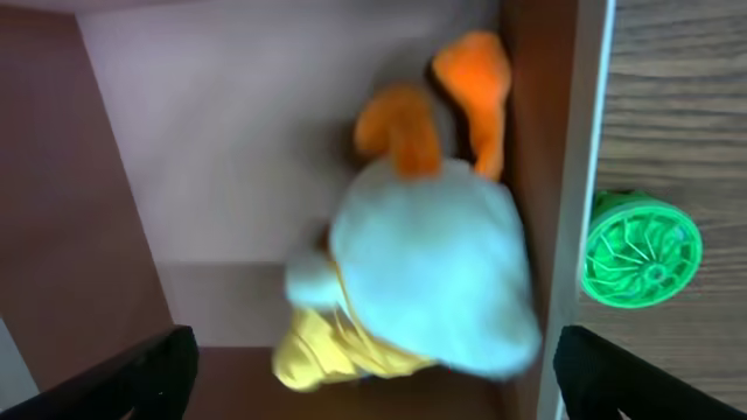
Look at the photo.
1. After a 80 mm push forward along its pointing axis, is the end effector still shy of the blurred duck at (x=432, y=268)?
no
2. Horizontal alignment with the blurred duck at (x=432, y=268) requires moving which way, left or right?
right
